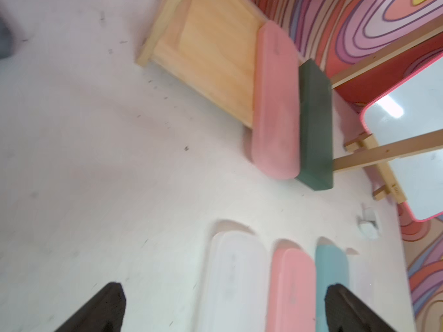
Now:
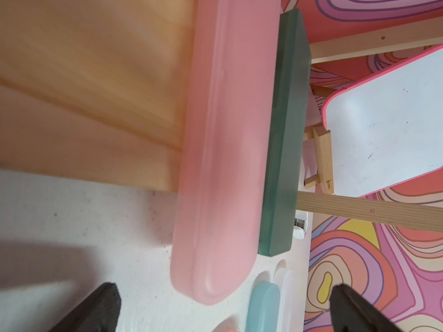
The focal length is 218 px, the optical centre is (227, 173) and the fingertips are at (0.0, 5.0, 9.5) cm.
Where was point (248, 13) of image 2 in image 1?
[276, 62]
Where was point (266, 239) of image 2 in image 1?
[305, 168]
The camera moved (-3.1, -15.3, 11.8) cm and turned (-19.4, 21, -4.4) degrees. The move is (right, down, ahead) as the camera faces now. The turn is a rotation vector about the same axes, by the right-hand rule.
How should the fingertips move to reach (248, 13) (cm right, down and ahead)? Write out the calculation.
Same point in image 1: (276, 62)
Lens distortion: small, but non-square pixels can throw off triangulation
Depth by eye ≈ 12.2 cm
Right of the camera ≈ 1.2 cm
Down from the camera ≈ -8.4 cm
Offset = (right, down, depth) - fingertips = (1.2, -8.4, 12.2) - (0.0, 5.0, 9.5) = (1.2, -13.4, 2.7) cm
Would the fingertips close on that exact spot? no
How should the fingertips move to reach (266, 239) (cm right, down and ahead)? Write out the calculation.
Same point in image 1: (305, 168)
Lens distortion: small
Without the rotation = (305, 168) rotated by (19.4, -21, 4.4) degrees = (227, 96)
Disparity in y = 96 - 239 = -143 px
Pixels from centre = 96 - 173 = -77 px
Depth = (focal length * move down - pixels from centre * move ahead) / disparity = (218 * (-15.3) - (-77) * 11.8) / (-143) = (-3335.4 - (-908.6)) / (-143) = -2426.8 / (-143) = 17.0 cm
Right of the camera ≈ 3.0 cm
Down from the camera ≈ 4.8 cm
Offset = (right, down, depth) - fingertips = (3.0, 4.8, 17.0) - (0.0, 5.0, 9.5) = (3.0, -0.2, 7.5) cm
Would the fingertips close on that exact spot? no
